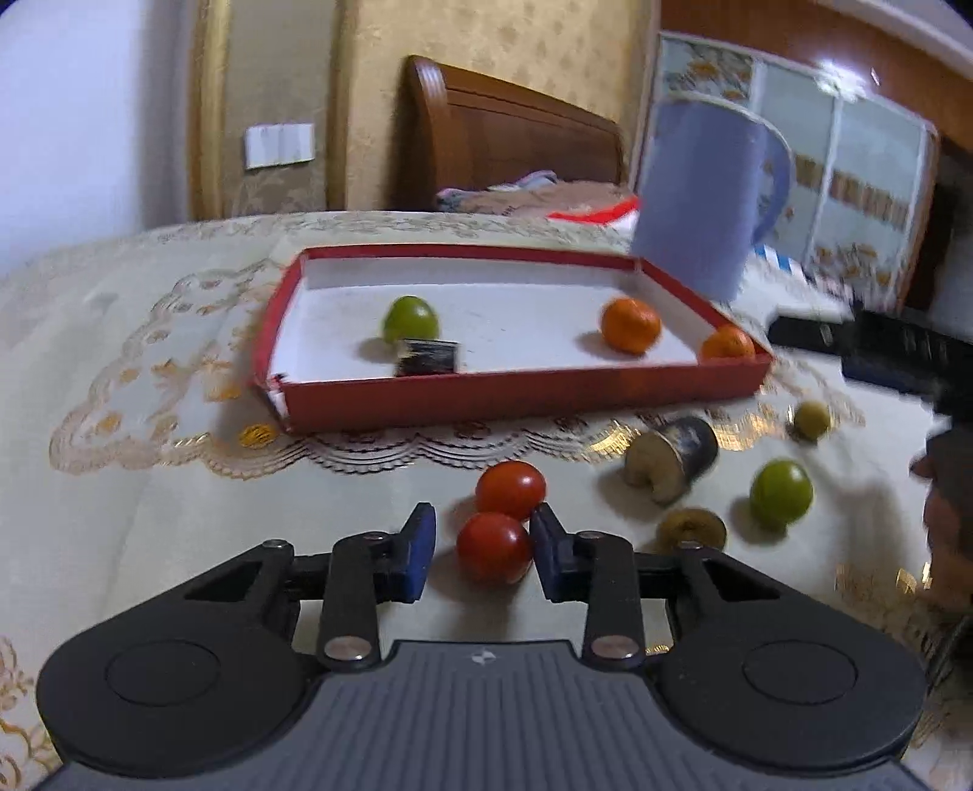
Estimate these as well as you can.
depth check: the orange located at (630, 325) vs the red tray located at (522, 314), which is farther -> the red tray
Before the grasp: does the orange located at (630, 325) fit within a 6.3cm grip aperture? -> yes
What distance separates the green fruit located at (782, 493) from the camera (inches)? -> 6.9in
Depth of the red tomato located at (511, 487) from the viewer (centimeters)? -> 16.6cm
